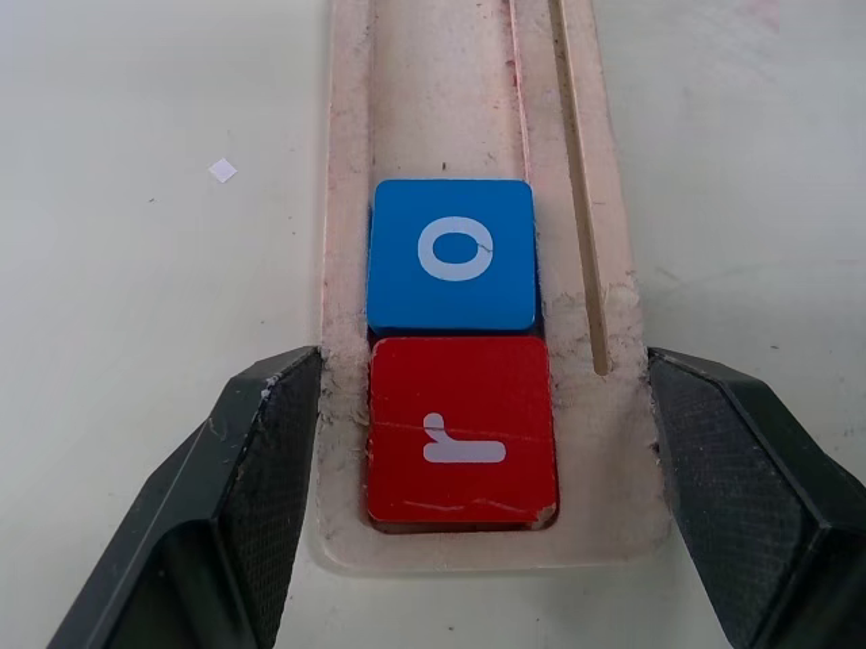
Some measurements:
1 centimeter of clearance, enough for the red block at (462, 419)?
[A] Yes
[B] No
Answer: [B]
Could you tell me the width of the blue block at (452, 242)?
[A] 3 centimeters
[B] 7 centimeters
Answer: [A]
what is distance of the blue block at (452, 242) to the camera
[A] 10 centimeters
[B] 22 centimeters
[C] 2 centimeters
[D] 5 centimeters
Answer: [A]
